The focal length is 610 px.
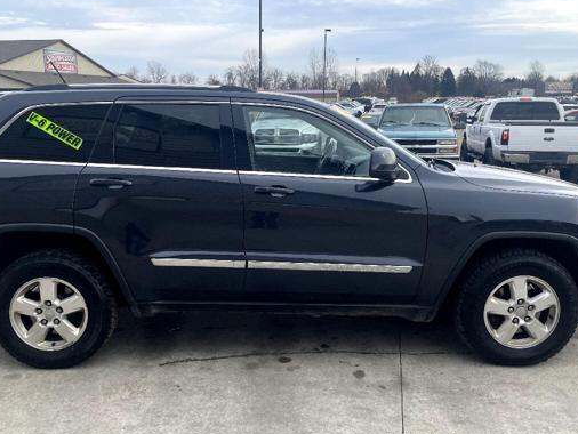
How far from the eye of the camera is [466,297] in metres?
3.99

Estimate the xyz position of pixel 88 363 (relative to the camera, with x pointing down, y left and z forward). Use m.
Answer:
(0.99, 1.35, 4.05)

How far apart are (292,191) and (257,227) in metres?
0.32

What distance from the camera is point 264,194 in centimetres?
378

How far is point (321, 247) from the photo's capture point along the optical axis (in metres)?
3.84

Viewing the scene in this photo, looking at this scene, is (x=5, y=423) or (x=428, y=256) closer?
(x=5, y=423)

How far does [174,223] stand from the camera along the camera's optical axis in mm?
3787

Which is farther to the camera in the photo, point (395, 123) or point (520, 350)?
point (395, 123)

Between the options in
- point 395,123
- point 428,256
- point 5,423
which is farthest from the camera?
point 395,123

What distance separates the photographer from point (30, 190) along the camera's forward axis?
374cm

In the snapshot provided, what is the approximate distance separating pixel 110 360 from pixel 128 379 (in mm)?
350

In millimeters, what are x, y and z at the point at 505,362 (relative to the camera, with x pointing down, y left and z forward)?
(958, -1421, 4066)

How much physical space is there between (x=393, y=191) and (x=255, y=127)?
0.97 meters

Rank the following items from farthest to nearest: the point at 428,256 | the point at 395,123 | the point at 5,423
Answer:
the point at 395,123 > the point at 428,256 > the point at 5,423

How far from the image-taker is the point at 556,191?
4032mm

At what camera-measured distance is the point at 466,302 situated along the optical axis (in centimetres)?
400

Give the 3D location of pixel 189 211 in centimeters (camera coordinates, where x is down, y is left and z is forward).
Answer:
(-3, 62, 377)

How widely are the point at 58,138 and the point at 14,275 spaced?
92 centimetres

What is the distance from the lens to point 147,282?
3875 millimetres

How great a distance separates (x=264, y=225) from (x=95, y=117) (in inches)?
50.7

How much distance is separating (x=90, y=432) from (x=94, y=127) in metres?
1.85

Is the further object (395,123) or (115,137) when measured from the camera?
(395,123)

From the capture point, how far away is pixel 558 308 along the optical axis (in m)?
4.02
